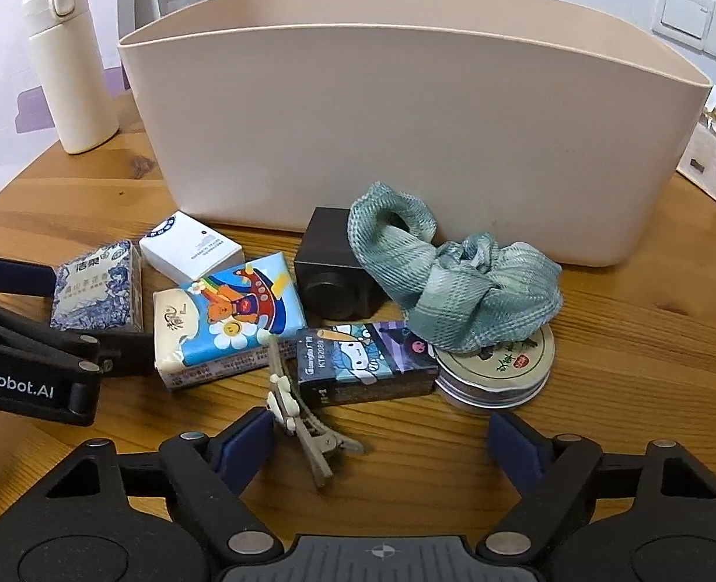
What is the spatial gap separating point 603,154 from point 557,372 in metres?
0.096

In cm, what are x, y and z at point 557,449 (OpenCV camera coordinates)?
(4.7, 3.7, 9.0)

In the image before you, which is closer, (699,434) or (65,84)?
(699,434)

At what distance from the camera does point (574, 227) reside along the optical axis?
0.616ft

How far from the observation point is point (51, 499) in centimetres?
5.7

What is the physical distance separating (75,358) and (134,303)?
7.1 centimetres

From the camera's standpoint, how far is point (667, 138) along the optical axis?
140 mm

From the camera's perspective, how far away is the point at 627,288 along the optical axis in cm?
20.6

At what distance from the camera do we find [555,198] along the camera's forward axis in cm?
17.7

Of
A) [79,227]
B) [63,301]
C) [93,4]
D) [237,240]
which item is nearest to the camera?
[63,301]

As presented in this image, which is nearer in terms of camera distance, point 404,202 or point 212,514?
point 212,514

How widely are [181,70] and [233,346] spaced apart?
0.121m

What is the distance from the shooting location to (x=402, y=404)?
16.7 cm

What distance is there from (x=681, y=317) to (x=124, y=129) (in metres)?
0.492

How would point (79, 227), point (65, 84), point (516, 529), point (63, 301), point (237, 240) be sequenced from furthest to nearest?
point (65, 84) → point (79, 227) → point (237, 240) → point (63, 301) → point (516, 529)

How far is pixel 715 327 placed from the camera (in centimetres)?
18.4

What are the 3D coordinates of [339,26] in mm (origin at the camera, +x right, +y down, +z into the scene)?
(-8, -94, 135)

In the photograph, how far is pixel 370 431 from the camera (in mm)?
159

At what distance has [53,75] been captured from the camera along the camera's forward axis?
28.9 cm

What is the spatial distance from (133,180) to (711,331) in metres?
0.405

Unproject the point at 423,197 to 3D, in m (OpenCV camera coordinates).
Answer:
(0.029, -0.042, 0.192)

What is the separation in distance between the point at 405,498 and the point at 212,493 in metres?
0.090
